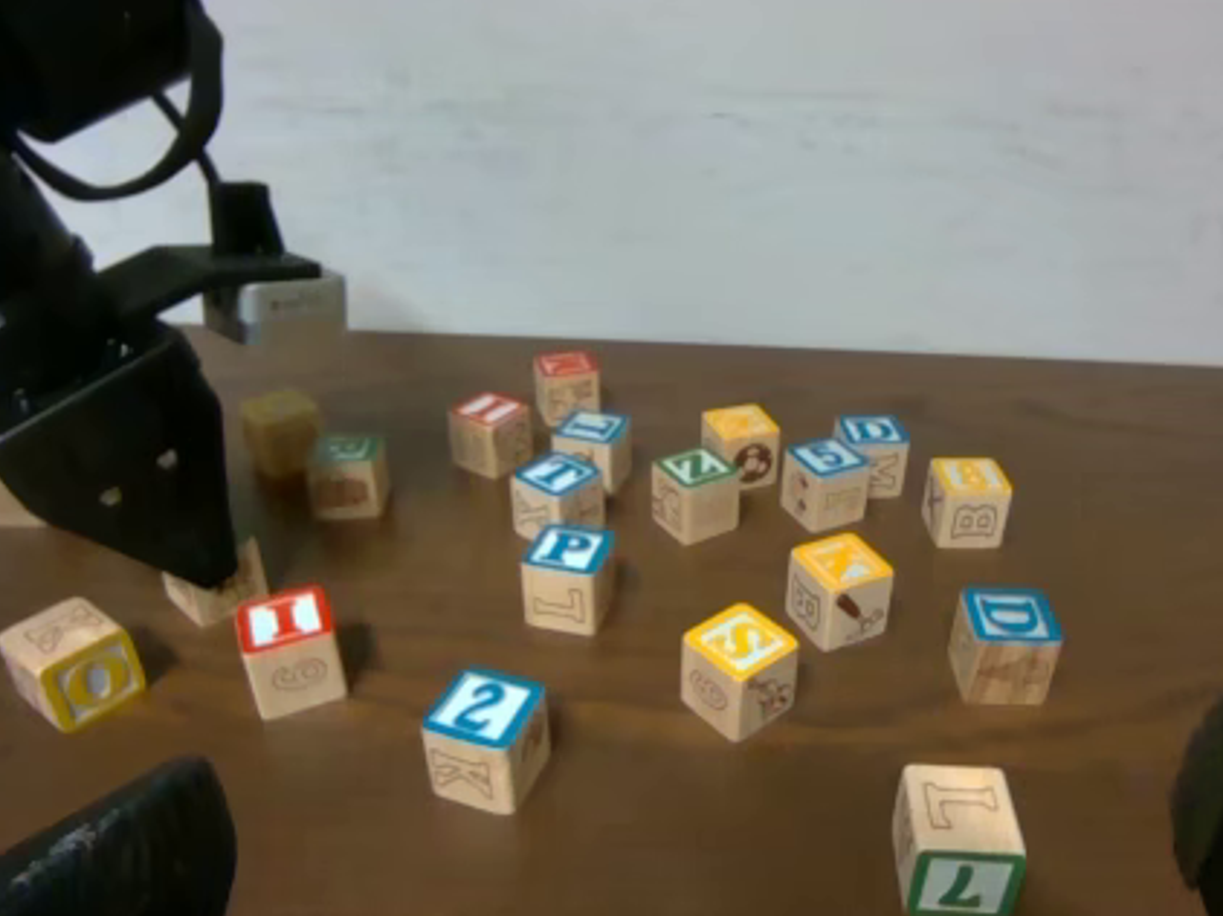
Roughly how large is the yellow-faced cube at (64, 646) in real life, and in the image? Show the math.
Physical span ≈ 4.2 cm
Edge pixels: (47, 609), (98, 717)
Span in the image = √((98 − 47)² + (717 − 609)²) = 119 px
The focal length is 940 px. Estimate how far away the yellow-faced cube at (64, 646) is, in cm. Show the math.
Depth = focal length × physical span / span in the image = 940 × 4.2 / 119 = 33.2 cm
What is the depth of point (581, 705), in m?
0.334
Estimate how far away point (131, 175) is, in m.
0.570
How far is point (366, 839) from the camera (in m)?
0.285
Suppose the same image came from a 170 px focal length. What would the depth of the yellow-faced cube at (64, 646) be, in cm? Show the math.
Depth = focal length × physical span / span in the image = 170 × 4.2 / 119 = 6.0 cm
